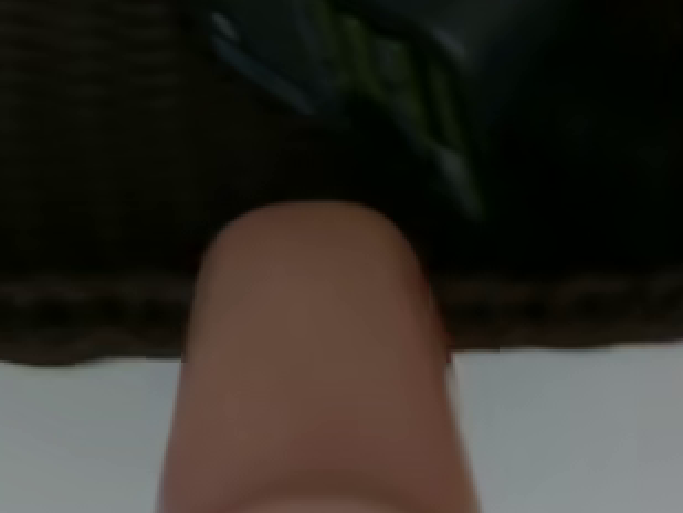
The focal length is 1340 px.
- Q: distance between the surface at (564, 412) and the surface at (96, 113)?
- The distance is about 5 inches.
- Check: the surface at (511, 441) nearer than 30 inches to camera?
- Yep.
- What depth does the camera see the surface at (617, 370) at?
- It's 13 inches away.
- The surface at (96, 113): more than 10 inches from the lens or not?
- Yep.
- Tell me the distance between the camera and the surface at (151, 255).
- I'd estimate 13 inches.
